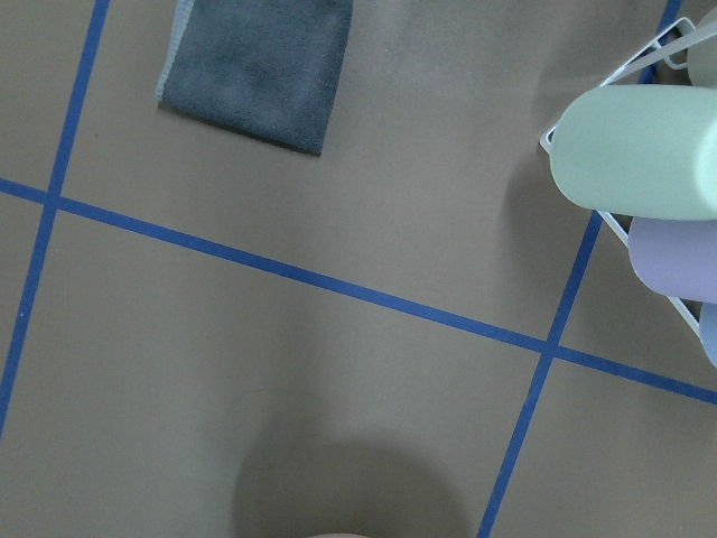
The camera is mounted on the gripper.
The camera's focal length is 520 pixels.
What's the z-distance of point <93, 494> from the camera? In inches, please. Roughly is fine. 16 in
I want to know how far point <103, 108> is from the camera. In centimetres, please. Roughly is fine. 38 cm
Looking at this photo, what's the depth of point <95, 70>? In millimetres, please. 381 mm
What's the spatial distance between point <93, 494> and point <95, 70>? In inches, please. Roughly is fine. 13 in
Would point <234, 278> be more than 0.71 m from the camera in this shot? no
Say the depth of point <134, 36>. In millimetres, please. 378 mm
